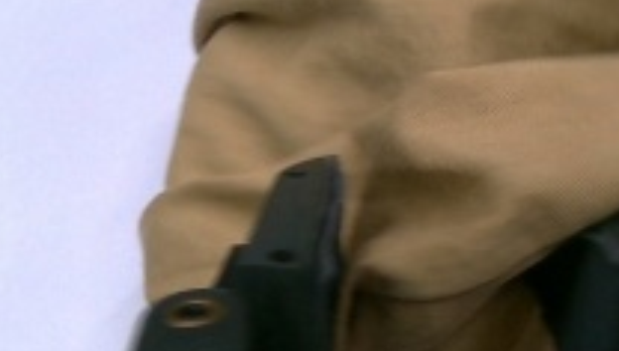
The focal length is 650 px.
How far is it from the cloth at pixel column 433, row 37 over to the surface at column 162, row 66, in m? 0.165
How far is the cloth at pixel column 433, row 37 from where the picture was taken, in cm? 9.7
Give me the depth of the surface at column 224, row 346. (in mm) 63
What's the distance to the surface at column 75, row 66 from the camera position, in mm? 252
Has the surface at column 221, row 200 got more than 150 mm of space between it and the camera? No.
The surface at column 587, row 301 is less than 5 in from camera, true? Yes.
